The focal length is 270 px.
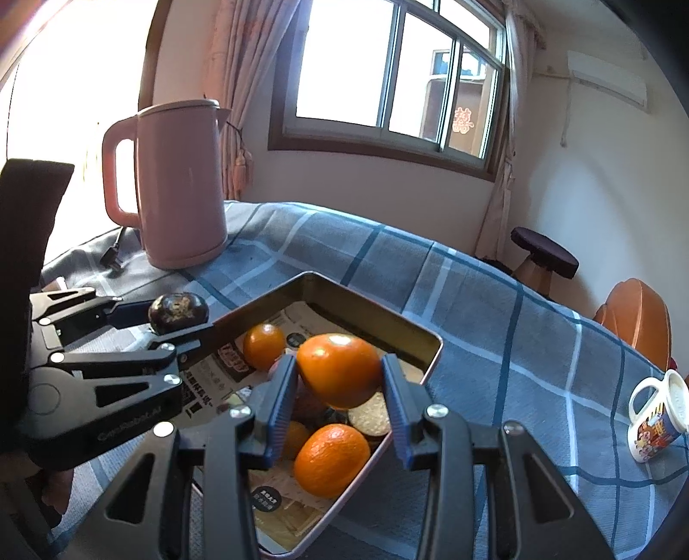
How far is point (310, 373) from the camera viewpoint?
0.355 ft

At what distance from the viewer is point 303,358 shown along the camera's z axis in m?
0.114

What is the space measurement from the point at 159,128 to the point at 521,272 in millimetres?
2170

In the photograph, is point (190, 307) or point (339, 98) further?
point (339, 98)

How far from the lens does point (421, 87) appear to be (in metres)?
1.178

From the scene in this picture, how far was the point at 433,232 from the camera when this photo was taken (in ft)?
5.821

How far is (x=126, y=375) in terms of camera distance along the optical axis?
0.089 meters

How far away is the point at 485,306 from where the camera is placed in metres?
0.274

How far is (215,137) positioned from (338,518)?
41.8 centimetres

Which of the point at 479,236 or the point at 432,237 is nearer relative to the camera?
the point at 432,237

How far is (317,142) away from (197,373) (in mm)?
1126

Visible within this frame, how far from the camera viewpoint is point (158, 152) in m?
0.234

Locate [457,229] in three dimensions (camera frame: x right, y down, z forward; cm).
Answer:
(97.0, -52.3, 190.9)

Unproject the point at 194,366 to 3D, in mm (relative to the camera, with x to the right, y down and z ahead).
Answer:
(-115, 58, 185)

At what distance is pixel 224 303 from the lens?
0.879 ft

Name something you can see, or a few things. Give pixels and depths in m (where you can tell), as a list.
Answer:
- white printed mug (657,420)
- orange (340,376): 0.104 m
- rectangular metal tray (379,321): 0.241 m

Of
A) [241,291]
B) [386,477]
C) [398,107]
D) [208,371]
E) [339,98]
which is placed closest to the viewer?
[386,477]
